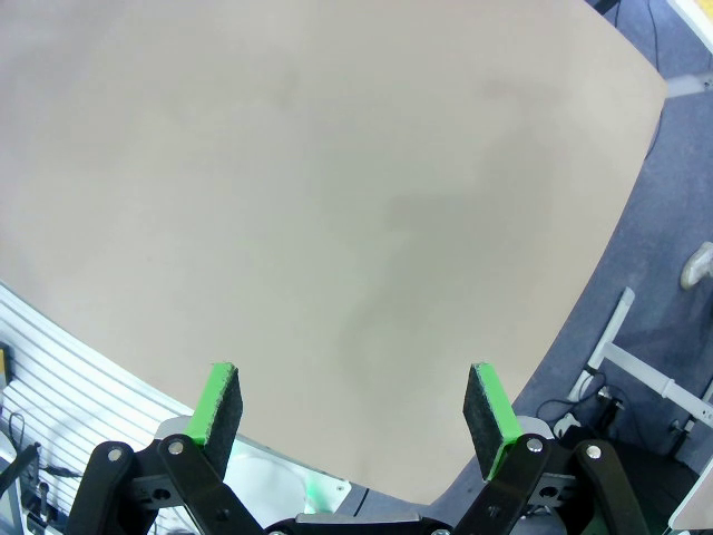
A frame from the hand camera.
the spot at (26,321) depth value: 45 centimeters
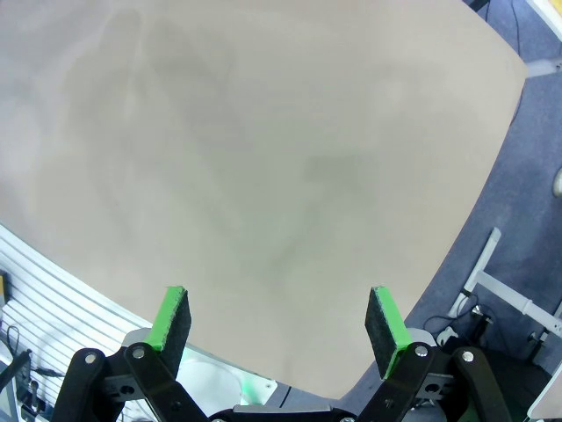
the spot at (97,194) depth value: 34 centimeters
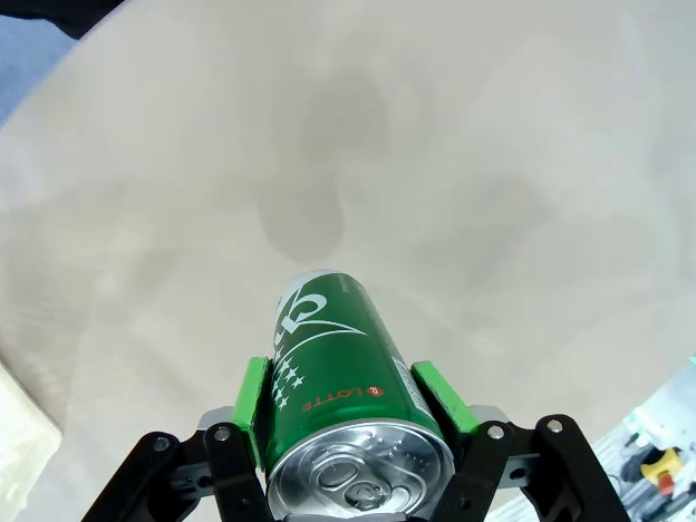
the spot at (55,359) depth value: 27 centimeters
